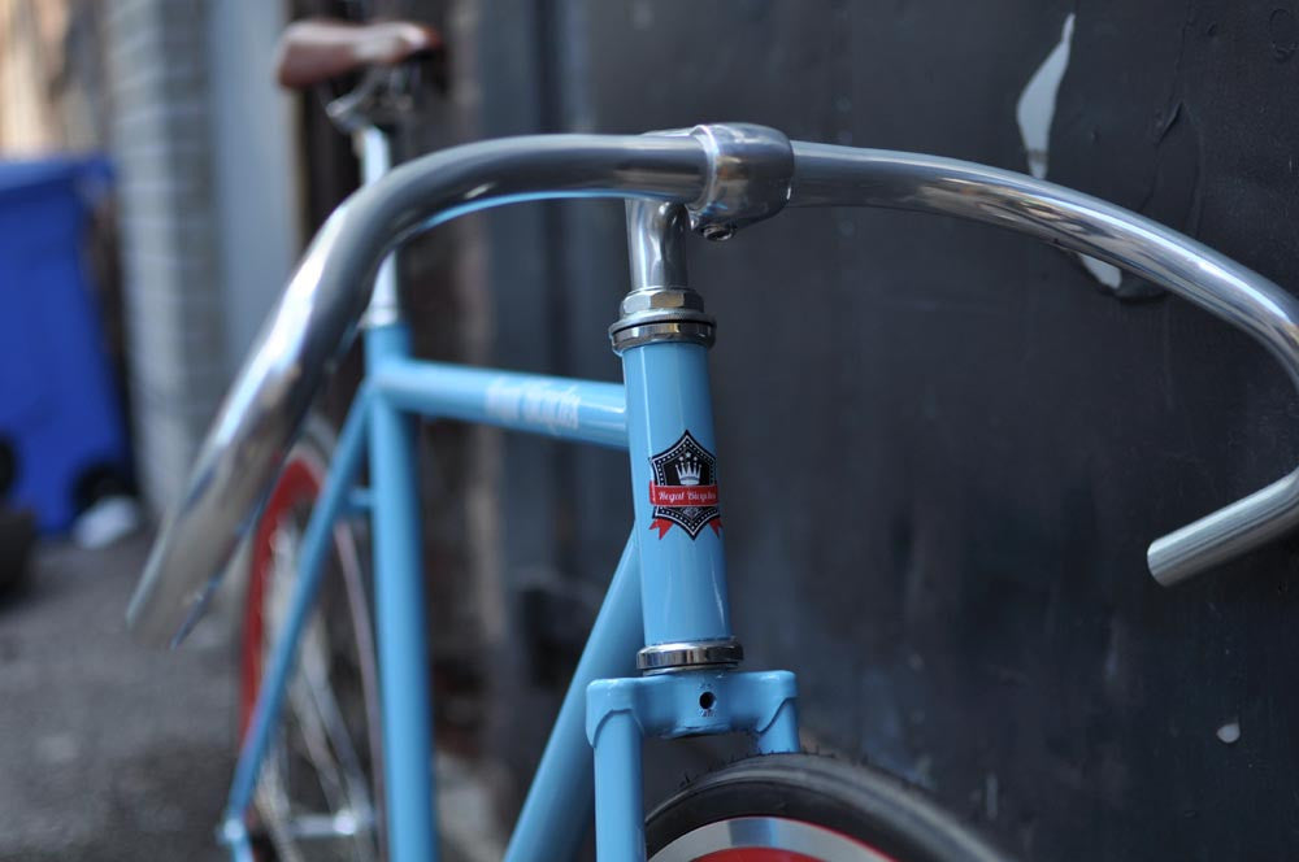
Tell me: the brown leather saddle @ (348,48) or point (1094,699), which is nearer the camera?
A: point (1094,699) B: the brown leather saddle @ (348,48)
A
Find which of point (404,455) and point (702,186) lies farther from the camera.
A: point (702,186) B: point (404,455)
B
If I'm looking through this camera, how far away is point (342,301)?
A: 1.09 metres B: 4.66 metres C: 2.25 metres
A
